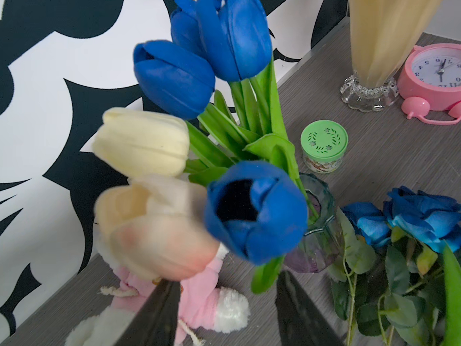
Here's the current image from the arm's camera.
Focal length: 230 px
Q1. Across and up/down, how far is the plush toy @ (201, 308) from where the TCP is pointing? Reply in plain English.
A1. Needs 2.7 centimetres to the left and 19.9 centimetres down to point at the plush toy @ (201, 308).

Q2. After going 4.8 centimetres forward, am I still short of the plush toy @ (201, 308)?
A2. yes

